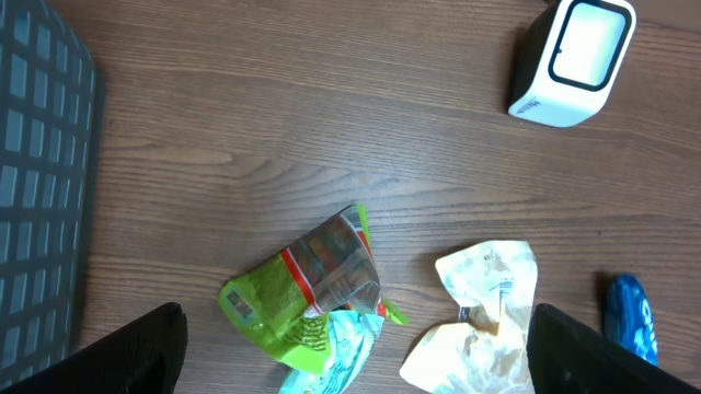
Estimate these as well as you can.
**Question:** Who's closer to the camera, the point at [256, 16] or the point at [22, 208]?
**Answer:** point at [22, 208]

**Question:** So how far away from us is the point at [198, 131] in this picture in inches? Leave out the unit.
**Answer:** 15.1

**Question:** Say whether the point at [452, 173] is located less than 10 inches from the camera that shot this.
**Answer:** nope

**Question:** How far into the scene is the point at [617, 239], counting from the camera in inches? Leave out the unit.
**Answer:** 17.5

